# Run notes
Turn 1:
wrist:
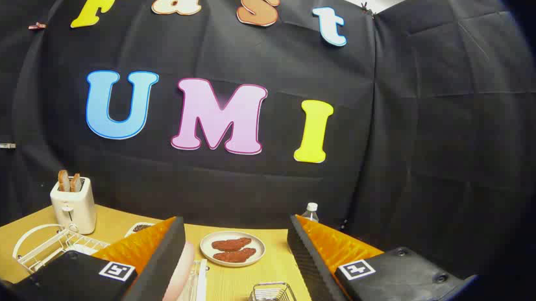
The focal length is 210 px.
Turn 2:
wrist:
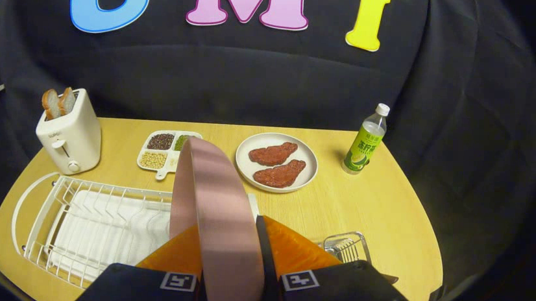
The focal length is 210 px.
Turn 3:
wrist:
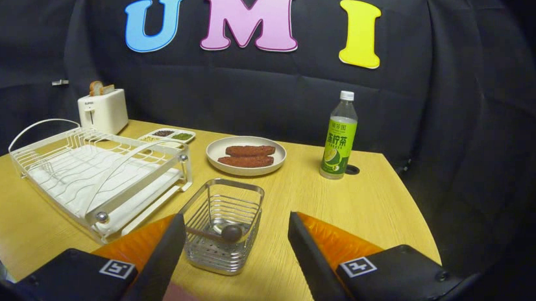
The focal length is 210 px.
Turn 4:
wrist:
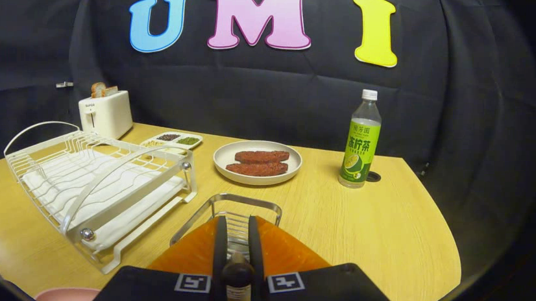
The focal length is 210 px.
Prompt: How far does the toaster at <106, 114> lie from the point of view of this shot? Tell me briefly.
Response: 47.4 centimeters or so.

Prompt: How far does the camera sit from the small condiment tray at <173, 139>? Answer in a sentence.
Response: The camera is 56.9 centimeters from the small condiment tray at <173, 139>.

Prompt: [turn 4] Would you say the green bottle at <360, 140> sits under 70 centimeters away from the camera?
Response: Yes

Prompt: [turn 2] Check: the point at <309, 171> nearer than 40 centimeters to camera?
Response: No

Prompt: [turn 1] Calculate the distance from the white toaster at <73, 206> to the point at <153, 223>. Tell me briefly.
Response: About 30.9 centimeters, straight-line.

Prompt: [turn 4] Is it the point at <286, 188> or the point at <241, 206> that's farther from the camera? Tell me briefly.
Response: The point at <286, 188>, I'd say.

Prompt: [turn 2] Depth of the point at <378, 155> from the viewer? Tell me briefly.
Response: 60.0 centimeters.

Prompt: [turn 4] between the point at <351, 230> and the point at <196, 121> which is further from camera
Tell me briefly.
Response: Probably the point at <196, 121>.

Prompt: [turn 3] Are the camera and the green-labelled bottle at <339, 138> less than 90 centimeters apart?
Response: Yes

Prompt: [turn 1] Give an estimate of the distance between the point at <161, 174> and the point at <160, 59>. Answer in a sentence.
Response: They're about 50.0 centimeters apart.

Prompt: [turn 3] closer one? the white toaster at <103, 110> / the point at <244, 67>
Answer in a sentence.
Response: That would be the white toaster at <103, 110>.

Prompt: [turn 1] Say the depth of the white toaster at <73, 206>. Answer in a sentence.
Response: I'd say 37.9 centimeters.

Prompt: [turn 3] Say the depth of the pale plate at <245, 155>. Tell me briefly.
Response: Maybe 51.2 centimeters.

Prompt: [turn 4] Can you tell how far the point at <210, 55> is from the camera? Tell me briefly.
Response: About 61.6 centimeters.

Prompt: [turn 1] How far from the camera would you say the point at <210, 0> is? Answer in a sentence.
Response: The depth is 67.6 centimeters.

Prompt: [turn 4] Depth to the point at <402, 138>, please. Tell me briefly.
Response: Roughly 65.0 centimeters from the viewpoint.

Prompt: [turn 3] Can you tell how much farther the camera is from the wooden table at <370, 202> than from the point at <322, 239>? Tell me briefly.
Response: Around 25.8 centimeters, I think.

